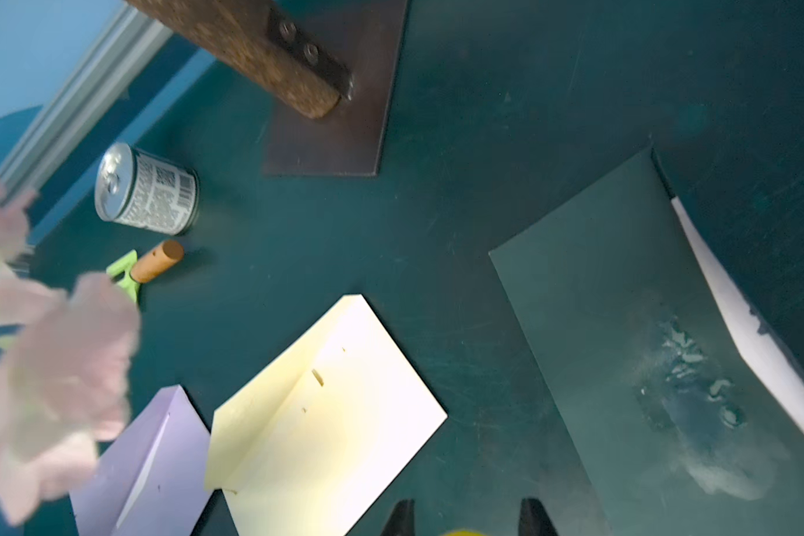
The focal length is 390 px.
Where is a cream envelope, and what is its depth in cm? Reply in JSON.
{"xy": [320, 431], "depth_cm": 31.1}
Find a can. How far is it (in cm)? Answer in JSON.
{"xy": [146, 192], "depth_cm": 38.9}
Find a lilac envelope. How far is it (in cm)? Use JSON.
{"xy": [141, 501], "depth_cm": 41.8}
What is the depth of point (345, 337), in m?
0.312
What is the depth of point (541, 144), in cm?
25.6
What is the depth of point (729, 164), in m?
0.205
